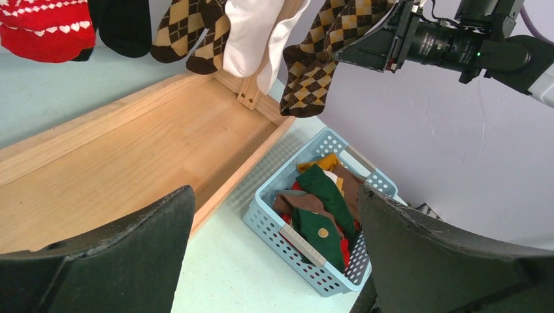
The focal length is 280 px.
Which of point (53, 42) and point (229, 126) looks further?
point (229, 126)

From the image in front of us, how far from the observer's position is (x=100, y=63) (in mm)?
556

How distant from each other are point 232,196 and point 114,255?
42.9cm

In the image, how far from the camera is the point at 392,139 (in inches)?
29.86

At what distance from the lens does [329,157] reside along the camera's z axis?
63.6 cm

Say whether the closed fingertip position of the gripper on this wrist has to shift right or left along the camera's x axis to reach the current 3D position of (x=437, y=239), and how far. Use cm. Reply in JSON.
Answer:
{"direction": "right", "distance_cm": 4.5}

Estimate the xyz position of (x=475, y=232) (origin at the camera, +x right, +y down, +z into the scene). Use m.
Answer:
(0.508, 0.194, 0.717)

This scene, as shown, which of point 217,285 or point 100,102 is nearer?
point 217,285

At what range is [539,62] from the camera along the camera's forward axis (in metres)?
0.284

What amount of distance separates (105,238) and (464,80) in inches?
15.69

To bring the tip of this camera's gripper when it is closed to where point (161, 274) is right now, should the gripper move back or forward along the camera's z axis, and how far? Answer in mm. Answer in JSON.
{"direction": "back", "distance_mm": 44}

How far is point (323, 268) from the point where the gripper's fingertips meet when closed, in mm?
302

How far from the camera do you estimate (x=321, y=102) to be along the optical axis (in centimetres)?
51.9

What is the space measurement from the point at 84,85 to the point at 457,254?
61.3 cm

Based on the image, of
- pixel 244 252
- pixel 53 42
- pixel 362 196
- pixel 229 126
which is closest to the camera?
pixel 362 196

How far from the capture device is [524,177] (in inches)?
24.14

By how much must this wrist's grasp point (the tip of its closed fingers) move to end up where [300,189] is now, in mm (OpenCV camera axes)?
(45, 44, 395)

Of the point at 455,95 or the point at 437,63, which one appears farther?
the point at 455,95

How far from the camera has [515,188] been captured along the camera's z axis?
63.0 centimetres

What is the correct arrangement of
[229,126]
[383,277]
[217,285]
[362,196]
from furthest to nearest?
[229,126] → [217,285] → [362,196] → [383,277]

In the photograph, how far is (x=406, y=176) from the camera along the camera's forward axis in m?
0.772

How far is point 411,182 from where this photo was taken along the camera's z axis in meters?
0.771

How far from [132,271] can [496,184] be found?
2.598 feet

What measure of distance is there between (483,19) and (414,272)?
342mm

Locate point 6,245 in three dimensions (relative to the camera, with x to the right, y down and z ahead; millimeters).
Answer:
(-308, 100, 316)

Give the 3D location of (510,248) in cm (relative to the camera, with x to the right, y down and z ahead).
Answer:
(5.5, 2.2, 6.6)

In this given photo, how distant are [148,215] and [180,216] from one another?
0.090 feet
